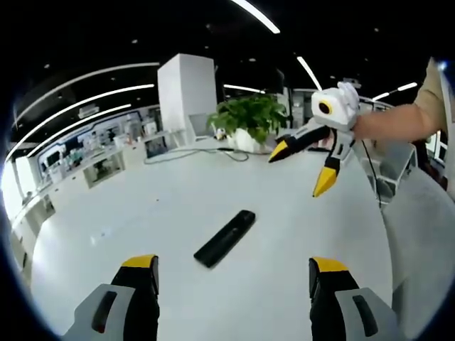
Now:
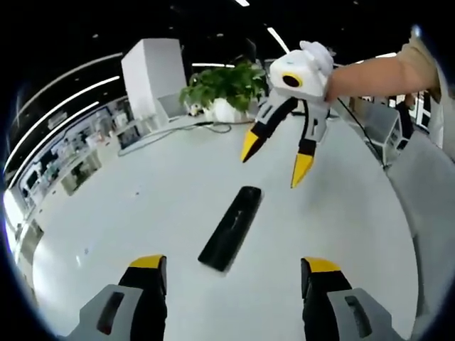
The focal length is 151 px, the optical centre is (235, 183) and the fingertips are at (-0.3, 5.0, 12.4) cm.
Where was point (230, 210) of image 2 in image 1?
[228, 226]
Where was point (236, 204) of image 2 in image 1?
[233, 222]
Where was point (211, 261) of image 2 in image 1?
[204, 258]
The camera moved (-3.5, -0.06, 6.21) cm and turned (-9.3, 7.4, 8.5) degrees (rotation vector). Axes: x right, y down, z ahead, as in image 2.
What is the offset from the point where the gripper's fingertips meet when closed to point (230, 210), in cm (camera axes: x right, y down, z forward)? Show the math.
Same point in image 1: (228, 226)
Lens distortion: small
Corrected for the turn = (228, 226) rotated by (9.3, -7.4, -8.5) degrees = (213, 203)
Shift in x = 213 - 230 = -17 px
Pixels from centre = 213 - 235 = -22 px
Depth = (focal length * move right - pixels from centre * move ahead) / shift = (151 * (-3.5) - (-22) * 6.21) / (-17) = (-528.5 - (-136.62)) / (-17) = -391.88 / (-17) = 23.1 cm
Right of the camera = (x - centre x) * depth / focal length = (230 - 235) * 23.1 / 151 = -0.8 cm
Down from the camera = (y - centre y) * depth / focal length = (210 - 183) * 23.1 / 151 = 4.1 cm
Offset = (right, down, depth) - fingertips = (-0.8, 4.1, 23.1) - (-0.3, 5.0, 12.4) = (-0.5, -0.9, 10.7) cm
Between the fingers? no
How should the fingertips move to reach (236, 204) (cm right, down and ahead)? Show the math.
Same point in image 1: (233, 222)
Lens distortion: small
Corrected for the turn = (233, 222) rotated by (9.3, -7.4, -8.5) degrees = (218, 198)
Shift in x = 218 - 236 = -18 px
Pixels from centre = 218 - 235 = -17 px
Depth = (focal length * move right - pixels from centre * move ahead) / shift = (151 * (-3.5) - (-17) * 6.21) / (-18) = (-528.5 - (-105.57)) / (-18) = -422.93 / (-18) = 23.5 cm
Right of the camera = (x - centre x) * depth / focal length = (236 - 235) * 23.5 / 151 = 0.2 cm
Down from the camera = (y - centre y) * depth / focal length = (204 - 183) * 23.5 / 151 = 3.3 cm
Offset = (right, down, depth) - fingertips = (0.2, 3.3, 23.5) - (-0.3, 5.0, 12.4) = (0.5, -1.7, 11.1) cm
Between the fingers? no
